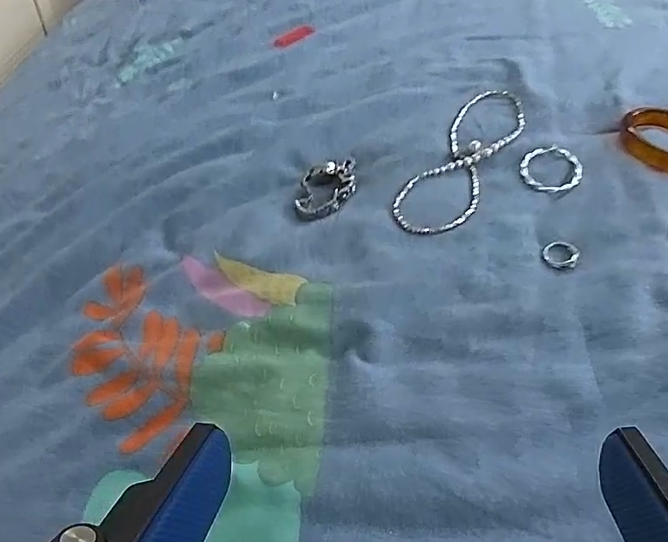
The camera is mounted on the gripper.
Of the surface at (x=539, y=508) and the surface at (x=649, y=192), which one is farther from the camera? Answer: the surface at (x=649, y=192)
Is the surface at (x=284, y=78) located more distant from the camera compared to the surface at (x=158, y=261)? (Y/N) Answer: Y
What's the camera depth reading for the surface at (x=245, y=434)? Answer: 0.248 meters
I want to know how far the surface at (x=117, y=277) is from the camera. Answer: 0.333 meters
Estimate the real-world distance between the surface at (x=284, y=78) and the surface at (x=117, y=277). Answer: 0.235 meters
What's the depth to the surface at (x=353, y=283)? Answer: 0.293 meters
